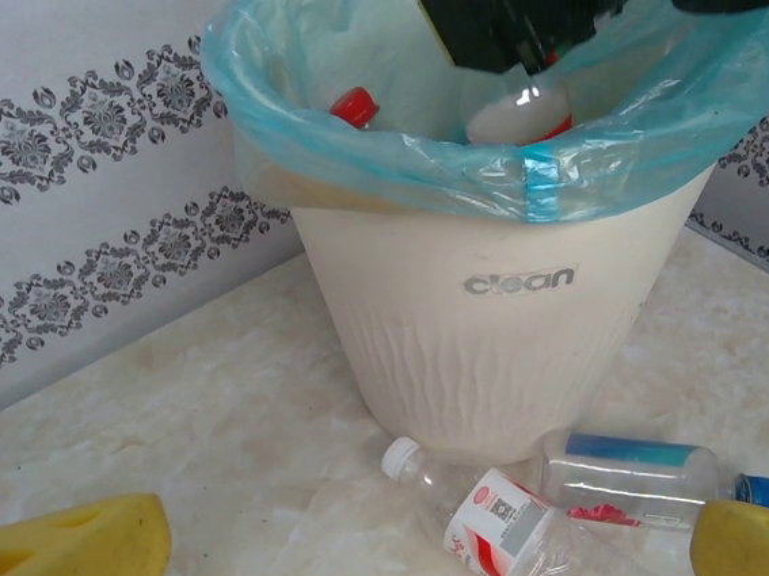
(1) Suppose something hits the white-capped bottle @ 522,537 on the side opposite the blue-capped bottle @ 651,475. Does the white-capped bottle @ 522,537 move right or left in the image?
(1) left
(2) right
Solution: 2
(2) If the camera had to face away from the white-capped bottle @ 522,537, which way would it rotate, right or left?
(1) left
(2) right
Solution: 1
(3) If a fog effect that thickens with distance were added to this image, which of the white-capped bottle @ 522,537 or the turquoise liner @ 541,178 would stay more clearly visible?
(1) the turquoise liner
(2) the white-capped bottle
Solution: 1
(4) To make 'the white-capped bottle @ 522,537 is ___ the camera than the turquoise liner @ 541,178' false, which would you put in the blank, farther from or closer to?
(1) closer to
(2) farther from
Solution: 1
